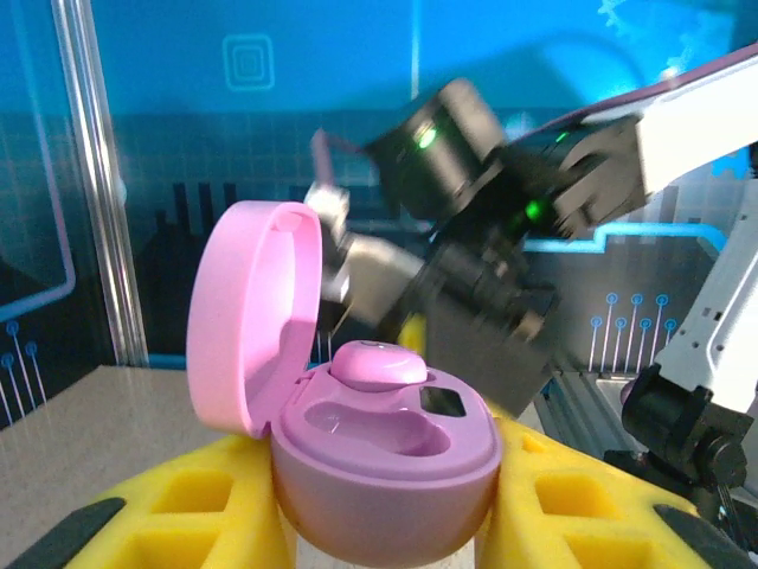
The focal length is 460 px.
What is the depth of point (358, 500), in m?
0.062
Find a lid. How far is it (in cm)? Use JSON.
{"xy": [280, 277], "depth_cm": 9.4}
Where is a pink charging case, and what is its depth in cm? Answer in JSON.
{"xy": [391, 498], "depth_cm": 6.1}
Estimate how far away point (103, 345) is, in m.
0.778
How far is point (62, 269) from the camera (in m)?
0.687
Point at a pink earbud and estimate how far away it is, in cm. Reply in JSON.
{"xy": [370, 366], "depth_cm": 8.5}
